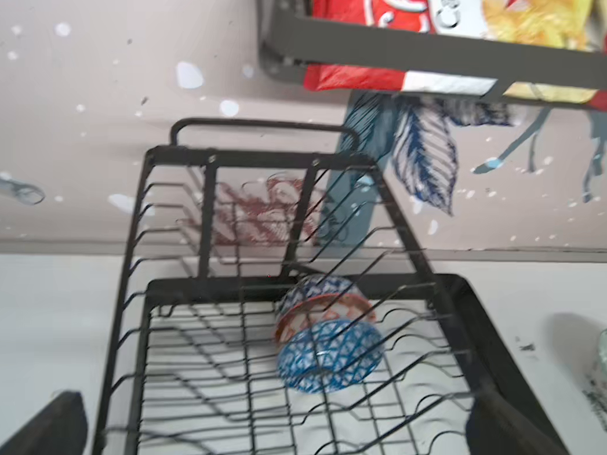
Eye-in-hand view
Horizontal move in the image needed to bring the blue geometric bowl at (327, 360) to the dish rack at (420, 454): right.
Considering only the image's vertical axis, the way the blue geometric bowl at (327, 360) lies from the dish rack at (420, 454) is up.
